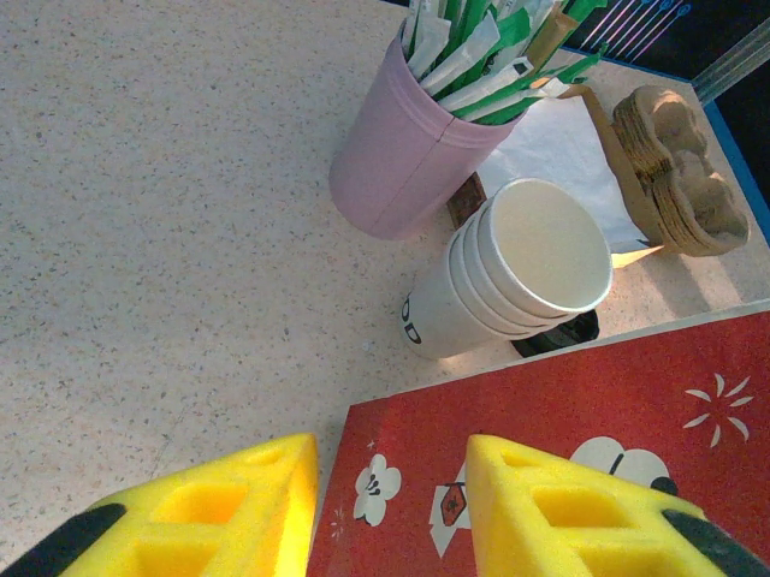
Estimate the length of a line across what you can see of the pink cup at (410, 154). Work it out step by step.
Actual span ≈ 9.3 cm
Edge pixels: (358, 115), (456, 189)
Apparent span = sqrt((456 - 358)^2 + (189 - 115)^2) = 123 px
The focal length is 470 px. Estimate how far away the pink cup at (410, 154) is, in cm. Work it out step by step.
Depth = focal length * actual span / apparent span = 470 * 9.3 / 123 = 35.5 cm
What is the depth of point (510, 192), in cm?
28.1
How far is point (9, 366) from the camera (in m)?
0.284
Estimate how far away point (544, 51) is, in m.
0.241
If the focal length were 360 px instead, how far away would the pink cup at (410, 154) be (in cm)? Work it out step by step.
Depth = focal length * actual span / apparent span = 360 * 9.3 / 123 = 27.2 cm
